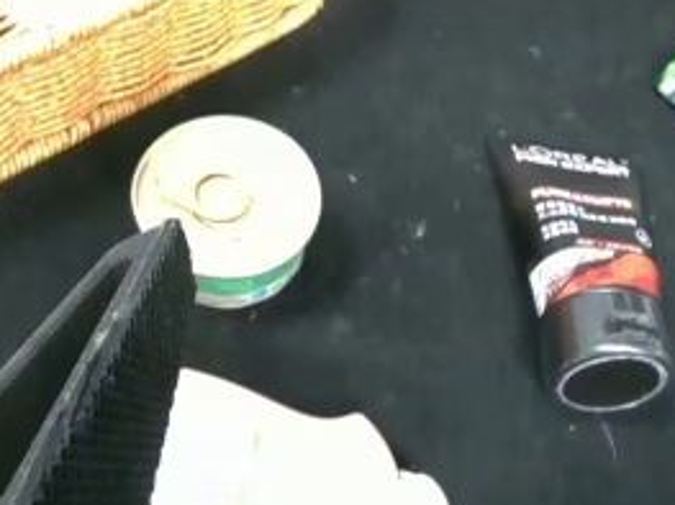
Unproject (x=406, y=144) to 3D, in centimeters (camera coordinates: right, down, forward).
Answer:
(3.1, -4.7, 36.5)

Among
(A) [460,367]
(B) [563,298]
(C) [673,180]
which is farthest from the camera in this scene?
(C) [673,180]

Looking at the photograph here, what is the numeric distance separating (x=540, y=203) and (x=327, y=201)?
8.8cm

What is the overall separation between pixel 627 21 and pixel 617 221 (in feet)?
0.482

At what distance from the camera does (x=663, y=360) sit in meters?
0.286

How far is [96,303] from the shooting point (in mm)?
106

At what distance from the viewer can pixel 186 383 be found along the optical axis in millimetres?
274

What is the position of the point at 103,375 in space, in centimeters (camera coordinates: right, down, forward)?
(-2.5, 1.4, 9.5)

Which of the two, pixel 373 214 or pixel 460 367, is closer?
pixel 460 367

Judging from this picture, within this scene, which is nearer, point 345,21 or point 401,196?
point 401,196

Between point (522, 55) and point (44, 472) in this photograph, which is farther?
point (522, 55)

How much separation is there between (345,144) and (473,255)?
0.240 ft

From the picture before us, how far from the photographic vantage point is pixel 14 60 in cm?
28.0

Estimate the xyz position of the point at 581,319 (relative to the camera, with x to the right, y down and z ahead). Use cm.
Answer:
(8.9, 2.4, 29.4)

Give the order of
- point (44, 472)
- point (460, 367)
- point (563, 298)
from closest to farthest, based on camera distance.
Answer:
point (44, 472) → point (563, 298) → point (460, 367)

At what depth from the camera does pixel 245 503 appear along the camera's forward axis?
262mm

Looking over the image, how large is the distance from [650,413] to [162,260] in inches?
10.41

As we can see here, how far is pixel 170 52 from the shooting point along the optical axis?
338mm

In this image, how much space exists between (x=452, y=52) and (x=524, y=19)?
1.85 inches

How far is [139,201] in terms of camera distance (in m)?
0.296

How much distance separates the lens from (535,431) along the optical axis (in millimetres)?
314

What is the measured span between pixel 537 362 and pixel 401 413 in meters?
0.061

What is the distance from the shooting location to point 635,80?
40.1 centimetres
